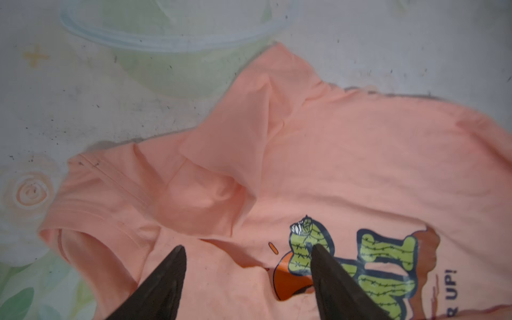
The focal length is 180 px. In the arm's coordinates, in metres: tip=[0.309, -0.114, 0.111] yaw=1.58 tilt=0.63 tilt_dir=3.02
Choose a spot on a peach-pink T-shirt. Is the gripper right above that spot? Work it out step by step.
Peach-pink T-shirt: pixel (379, 177)
Going straight down, the gripper lands at: (239, 222)
Error right in the picture ≈ 0.166 m
Error up in the picture ≈ 0.043 m
Picture right, in the arm's axes = (cos(yaw), sin(yaw)) = (cos(1.58), sin(1.58)) = (-0.009, 1.000)
Picture up, in the arm's axes = (-sin(yaw), cos(yaw)) = (-1.000, -0.009)
Move = error right * picture right + error up * picture up = 0.166 * (-0.009, 1.000) + 0.043 * (-1.000, -0.009) = (-0.044, 0.166) m
Target = tip + move = (0.309, -0.114) + (-0.044, 0.166) = (0.265, 0.052) m
Distance to move = sqrt((-0.044)^2 + 0.166^2) = 0.172 m
Lined up (within 0.02 m)? 0.172 >= 0.02, so no
